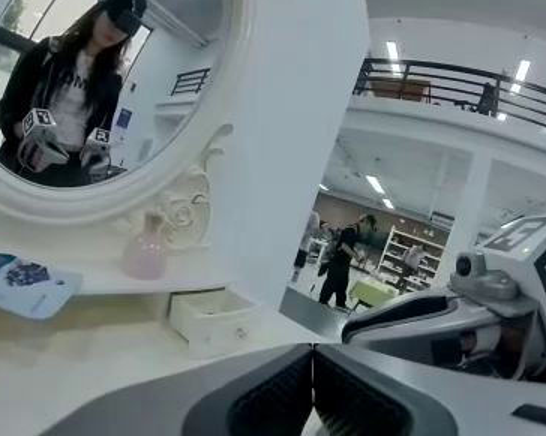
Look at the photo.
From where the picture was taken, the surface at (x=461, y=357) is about 10.2 cm away.
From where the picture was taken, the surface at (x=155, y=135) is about 41.4 cm away.
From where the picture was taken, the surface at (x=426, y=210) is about 469.2 cm away.
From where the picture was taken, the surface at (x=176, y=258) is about 49.0 cm away.
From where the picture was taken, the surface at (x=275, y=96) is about 61.1 cm away.
